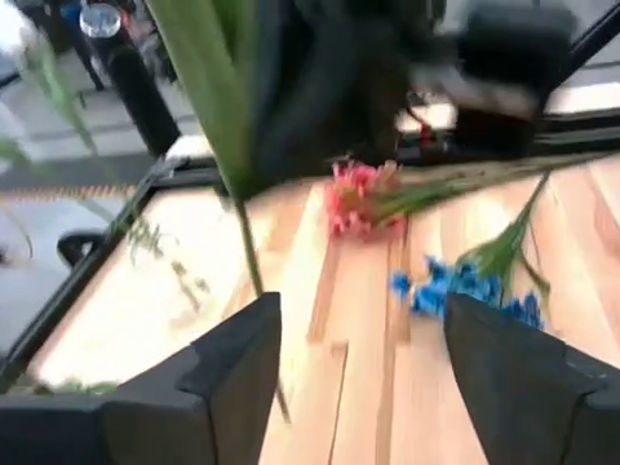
Would the hand remain short of the white bud @ [3, 21] following a 0.5 meters forward move along its axis? Return JSON. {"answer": false}
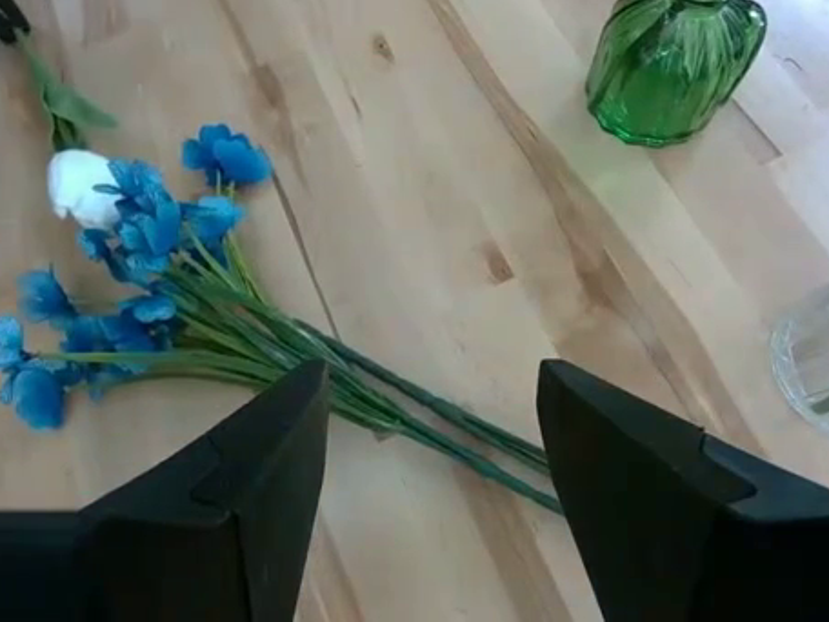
Would the hand remain short of the green vase following a 0.11 meters forward move along its axis? Return JSON. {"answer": true}
